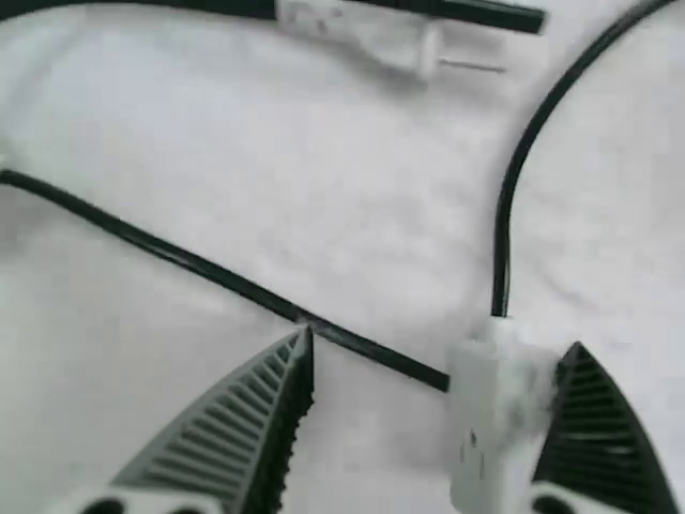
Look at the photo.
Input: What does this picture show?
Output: A gripper with two ridged fingers is over a white surface, with a pale block-shaped connector by its right finger and dark cords lying around.
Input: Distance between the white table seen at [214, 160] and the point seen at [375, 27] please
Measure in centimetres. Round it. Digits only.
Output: 5
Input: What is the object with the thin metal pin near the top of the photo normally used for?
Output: Making an electrical connection
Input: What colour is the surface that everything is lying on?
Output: The surface is white.
